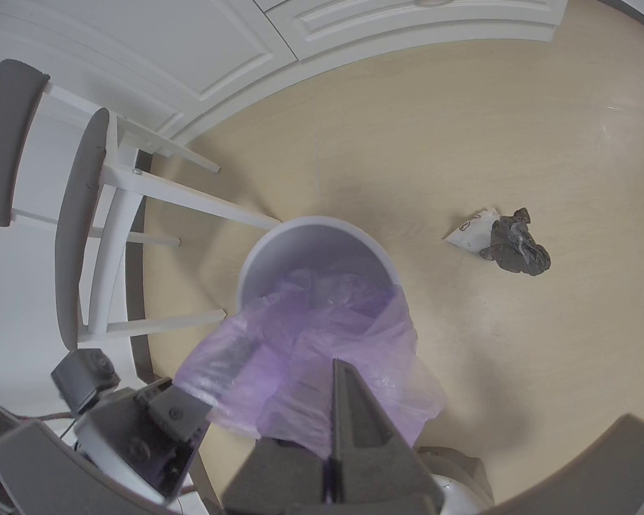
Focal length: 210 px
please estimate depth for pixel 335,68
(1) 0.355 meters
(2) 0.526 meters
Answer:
2
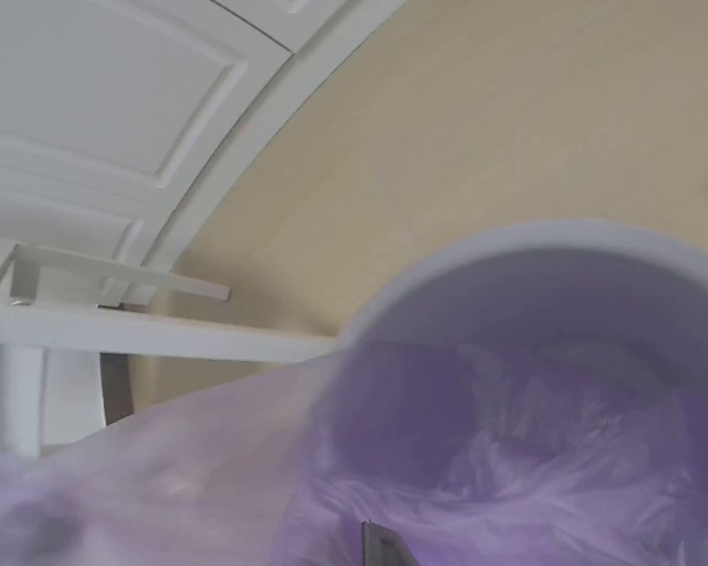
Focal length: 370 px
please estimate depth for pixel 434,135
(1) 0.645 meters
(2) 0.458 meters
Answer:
2
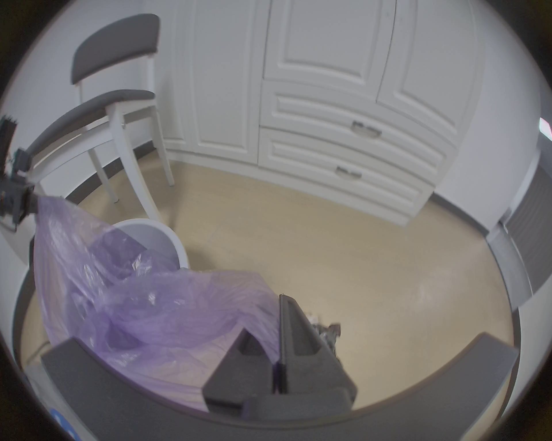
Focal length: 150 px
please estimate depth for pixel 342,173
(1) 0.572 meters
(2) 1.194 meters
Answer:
1
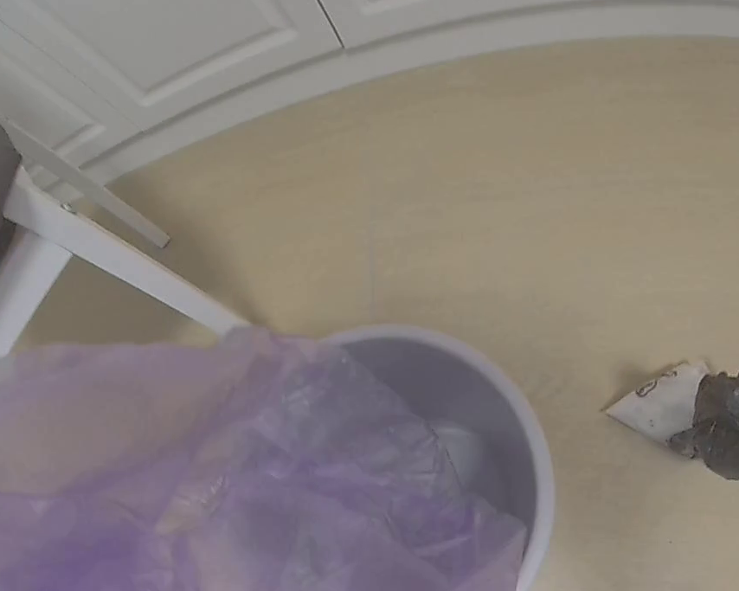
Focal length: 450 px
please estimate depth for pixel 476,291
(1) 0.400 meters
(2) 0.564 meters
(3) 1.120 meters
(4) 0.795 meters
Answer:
2
